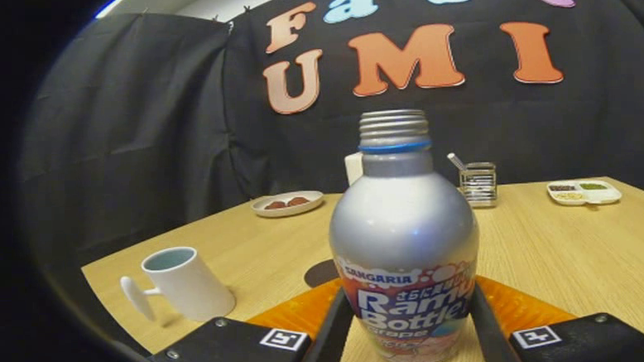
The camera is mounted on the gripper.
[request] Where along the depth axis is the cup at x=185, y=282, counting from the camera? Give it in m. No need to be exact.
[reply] 0.25 meters
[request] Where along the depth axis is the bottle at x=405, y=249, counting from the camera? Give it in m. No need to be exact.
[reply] 0.09 meters
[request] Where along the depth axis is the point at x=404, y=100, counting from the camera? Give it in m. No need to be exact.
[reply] 0.86 meters
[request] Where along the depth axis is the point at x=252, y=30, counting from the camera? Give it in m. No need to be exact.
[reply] 1.14 meters
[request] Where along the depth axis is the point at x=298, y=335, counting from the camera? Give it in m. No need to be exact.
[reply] 0.08 meters
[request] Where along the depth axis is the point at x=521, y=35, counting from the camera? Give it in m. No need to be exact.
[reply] 0.59 meters
